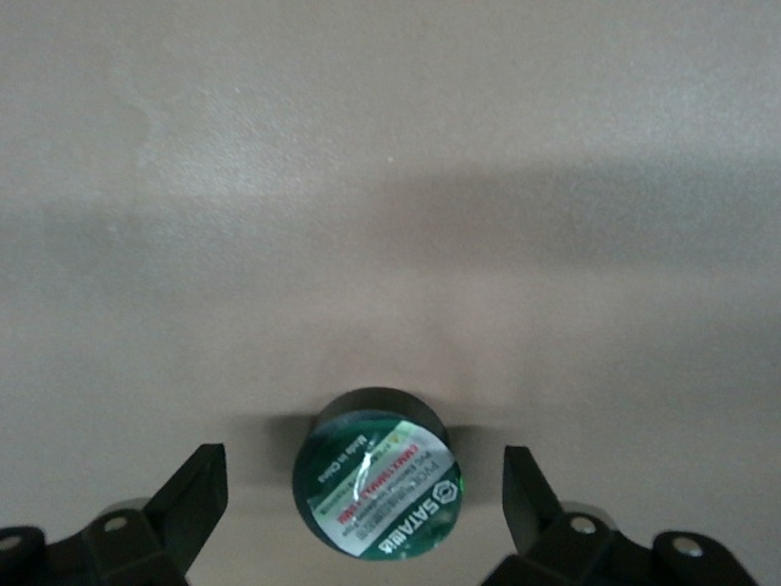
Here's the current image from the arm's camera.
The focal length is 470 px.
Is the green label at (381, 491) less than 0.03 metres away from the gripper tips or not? Yes.
